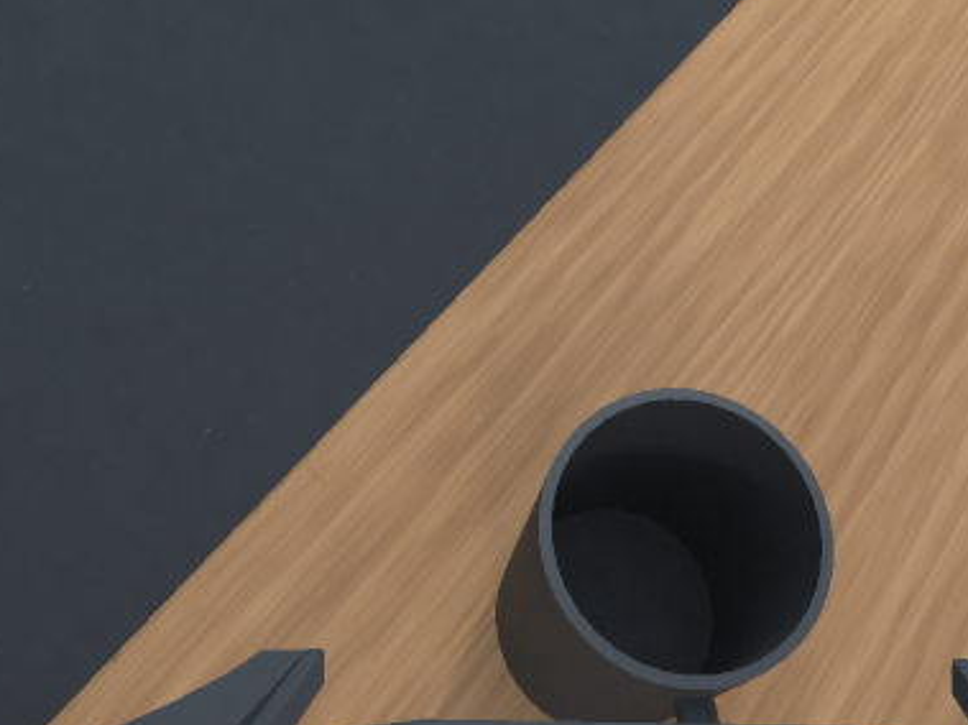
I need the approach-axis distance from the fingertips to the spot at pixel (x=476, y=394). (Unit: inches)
I'd say 8.9 inches.
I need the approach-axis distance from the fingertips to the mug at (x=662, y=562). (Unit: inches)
I'd say 8.0 inches.
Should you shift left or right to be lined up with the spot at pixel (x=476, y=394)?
Left, that's it.
